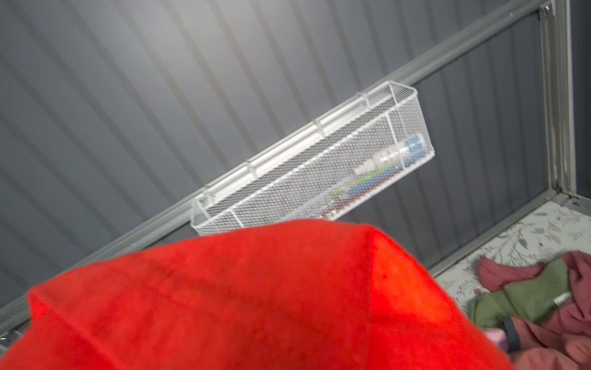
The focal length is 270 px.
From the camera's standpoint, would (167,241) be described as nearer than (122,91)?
No

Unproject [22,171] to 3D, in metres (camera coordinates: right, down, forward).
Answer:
(-0.414, -0.019, 0.448)

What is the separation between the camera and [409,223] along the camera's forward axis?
0.63 m

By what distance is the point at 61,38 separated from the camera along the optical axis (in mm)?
402

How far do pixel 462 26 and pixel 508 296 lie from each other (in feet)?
1.65

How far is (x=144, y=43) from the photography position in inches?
16.48

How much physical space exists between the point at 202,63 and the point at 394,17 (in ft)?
1.10

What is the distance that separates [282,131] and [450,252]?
1.801 ft

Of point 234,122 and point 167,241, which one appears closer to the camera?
point 234,122

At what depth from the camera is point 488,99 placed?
56.1 cm

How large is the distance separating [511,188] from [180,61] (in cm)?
79.7

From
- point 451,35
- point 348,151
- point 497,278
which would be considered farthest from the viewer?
point 497,278

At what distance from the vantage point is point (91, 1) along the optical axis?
39.3 centimetres

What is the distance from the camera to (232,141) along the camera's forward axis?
490 mm

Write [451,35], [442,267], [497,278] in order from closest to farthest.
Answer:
[451,35] < [497,278] < [442,267]

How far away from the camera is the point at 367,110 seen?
19.11 inches

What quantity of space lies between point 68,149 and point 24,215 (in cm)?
13.0

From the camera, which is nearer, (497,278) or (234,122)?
(234,122)

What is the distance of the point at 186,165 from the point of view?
48.9 cm

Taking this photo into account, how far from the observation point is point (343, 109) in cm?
48.3

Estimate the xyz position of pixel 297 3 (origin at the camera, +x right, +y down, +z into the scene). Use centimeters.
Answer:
(0.5, -26.9, 43.5)

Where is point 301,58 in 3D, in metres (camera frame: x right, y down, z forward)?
(0.013, -0.201, 0.464)

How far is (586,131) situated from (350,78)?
1.888 ft
